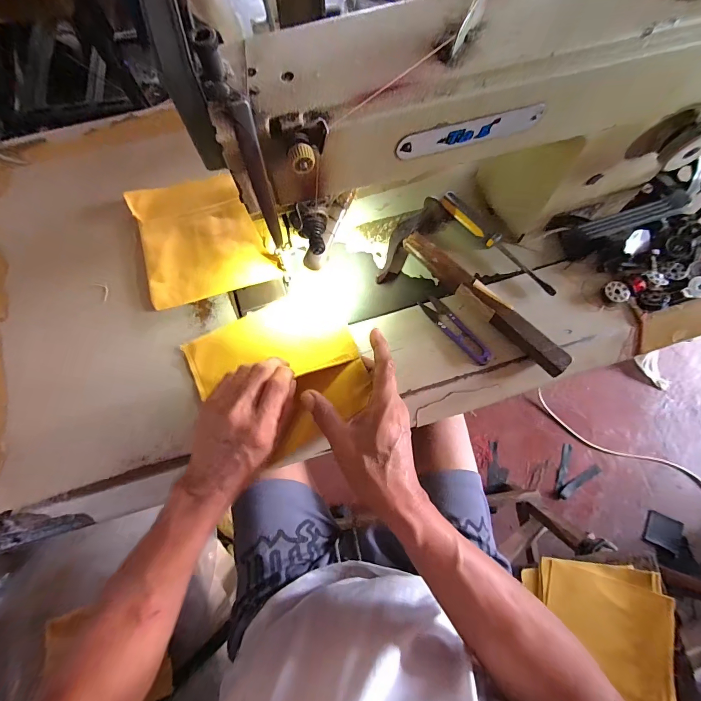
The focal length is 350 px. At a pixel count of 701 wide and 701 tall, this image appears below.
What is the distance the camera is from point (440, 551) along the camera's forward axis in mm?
276

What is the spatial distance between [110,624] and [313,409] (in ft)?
0.765

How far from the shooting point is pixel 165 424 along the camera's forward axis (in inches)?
14.74

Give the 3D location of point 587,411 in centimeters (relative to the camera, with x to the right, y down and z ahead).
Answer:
(75.4, 19.3, 111.6)

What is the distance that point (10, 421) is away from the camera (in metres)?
0.377

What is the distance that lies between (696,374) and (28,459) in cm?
167.6

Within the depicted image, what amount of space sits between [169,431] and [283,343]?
0.152 metres

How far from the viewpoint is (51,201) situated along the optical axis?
0.457m

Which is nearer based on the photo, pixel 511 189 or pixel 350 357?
pixel 350 357

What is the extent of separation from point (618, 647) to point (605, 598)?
0.071 meters

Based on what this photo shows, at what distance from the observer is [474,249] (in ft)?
1.390

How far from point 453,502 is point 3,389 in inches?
22.38

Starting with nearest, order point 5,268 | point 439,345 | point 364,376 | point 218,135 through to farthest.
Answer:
point 218,135 < point 364,376 < point 439,345 < point 5,268

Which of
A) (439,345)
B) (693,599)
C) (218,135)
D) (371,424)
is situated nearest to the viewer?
(218,135)

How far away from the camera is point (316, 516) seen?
1.732 feet

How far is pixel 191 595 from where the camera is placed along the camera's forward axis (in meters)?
0.679

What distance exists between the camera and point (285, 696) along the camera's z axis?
27.3cm

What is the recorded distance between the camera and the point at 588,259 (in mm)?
411

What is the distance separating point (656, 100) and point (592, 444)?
3.622ft

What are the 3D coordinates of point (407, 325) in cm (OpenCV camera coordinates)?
(6.5, -2.8, 39.5)

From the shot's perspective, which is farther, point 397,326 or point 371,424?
point 397,326

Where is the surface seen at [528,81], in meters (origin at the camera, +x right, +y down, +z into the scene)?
(0.115, -0.173, 0.226)

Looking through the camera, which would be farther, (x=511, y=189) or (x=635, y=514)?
(x=635, y=514)
